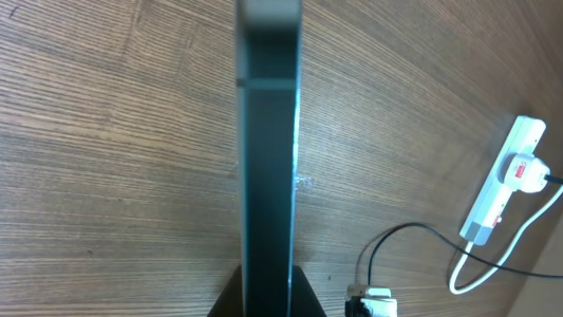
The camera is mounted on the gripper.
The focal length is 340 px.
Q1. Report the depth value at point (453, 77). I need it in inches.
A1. 16

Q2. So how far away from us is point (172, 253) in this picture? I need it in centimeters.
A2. 28

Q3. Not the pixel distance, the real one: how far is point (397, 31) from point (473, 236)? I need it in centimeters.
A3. 37

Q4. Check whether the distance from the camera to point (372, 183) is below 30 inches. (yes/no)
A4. yes

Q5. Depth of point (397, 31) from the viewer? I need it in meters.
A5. 0.33

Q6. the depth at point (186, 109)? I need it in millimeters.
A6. 247

